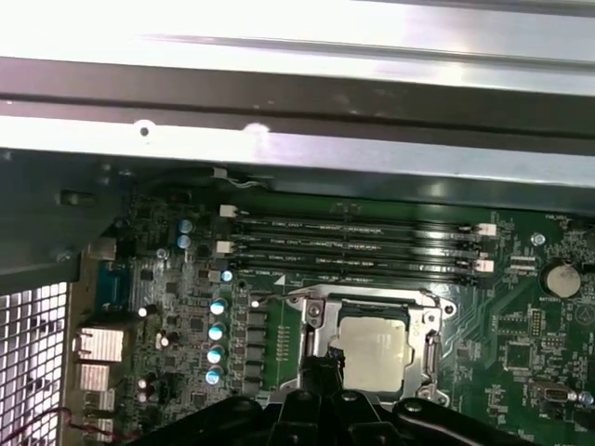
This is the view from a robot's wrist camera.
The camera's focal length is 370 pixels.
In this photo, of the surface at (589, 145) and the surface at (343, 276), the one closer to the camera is the surface at (589, 145).
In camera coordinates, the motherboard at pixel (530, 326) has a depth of 8.9 inches.
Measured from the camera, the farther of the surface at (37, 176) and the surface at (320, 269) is the surface at (320, 269).
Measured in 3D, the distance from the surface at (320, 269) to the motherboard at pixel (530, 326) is 5.3 inches.
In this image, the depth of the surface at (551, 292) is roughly 8.7 inches.
